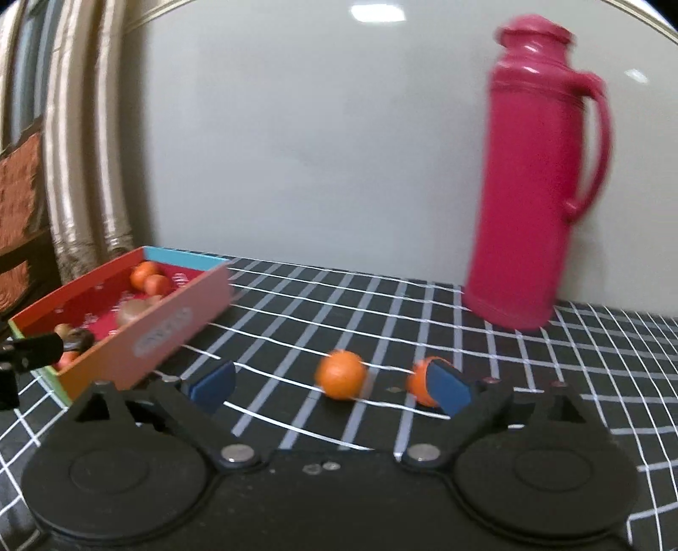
Query: Turned a quarter turn clockwise, would the orange at pixel x=340, y=374 sit above the dark lumpy fruit at pixel x=79, y=339 in the picture? Format: JSON
Result: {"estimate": "no"}
Query: If you ran np.fliplr on the photo, which side would the tall pink flask appear on, left or right? Format: JSON
Result: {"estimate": "left"}
Query: To pass between the tall pink flask and the dark lumpy fruit at pixel x=79, y=339 without going around either, which side of the dark lumpy fruit at pixel x=79, y=339 should the fingers skim past, left or right? Format: JSON
Result: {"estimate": "right"}
